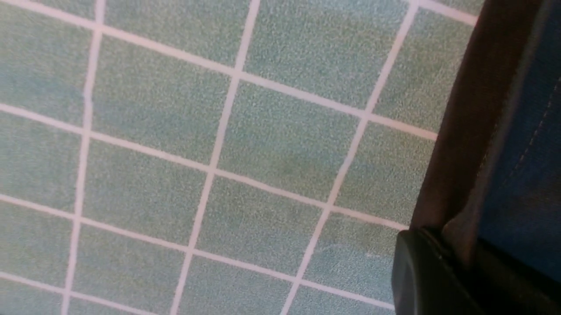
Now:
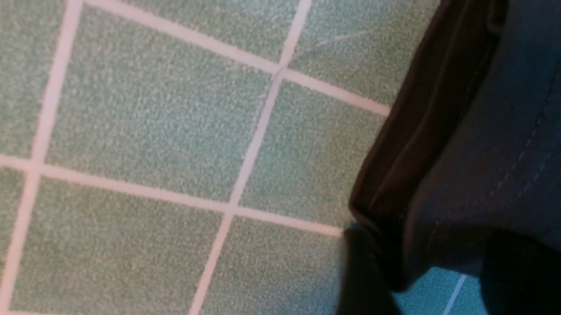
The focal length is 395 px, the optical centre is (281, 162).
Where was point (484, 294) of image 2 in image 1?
on the gripper
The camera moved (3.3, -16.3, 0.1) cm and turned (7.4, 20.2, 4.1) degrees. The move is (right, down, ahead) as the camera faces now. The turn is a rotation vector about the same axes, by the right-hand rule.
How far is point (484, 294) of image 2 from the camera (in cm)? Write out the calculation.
In image 1: it moves with the camera, so can't triangulate
Estimated depth ≈ 11.2 cm
